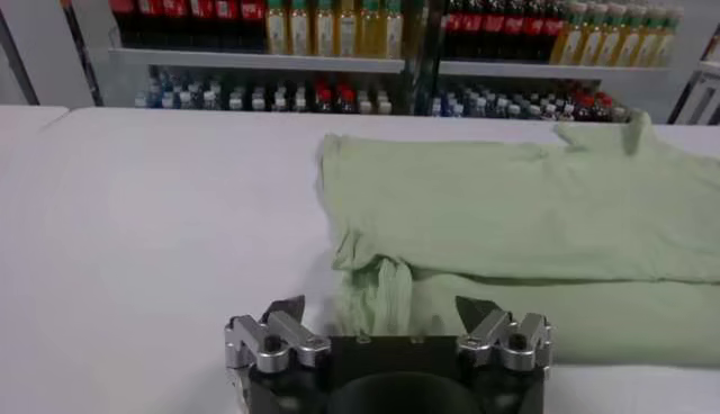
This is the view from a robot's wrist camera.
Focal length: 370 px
[request] Where in the image do you see the shirt, and how far from the camera (in centimetres)?
[reply] column 518, row 215, 37 cm
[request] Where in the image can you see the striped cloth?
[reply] not in view
[request] Along the viewing direction, how far away is the surface at column 81, row 318? Roughly is fine.
[reply] 24 cm
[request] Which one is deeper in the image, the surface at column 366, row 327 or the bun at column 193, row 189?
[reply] bun not visible
[request] What's the depth of the surface at column 640, row 334 in this frame? Roughly is fine.
[reply] 26 cm
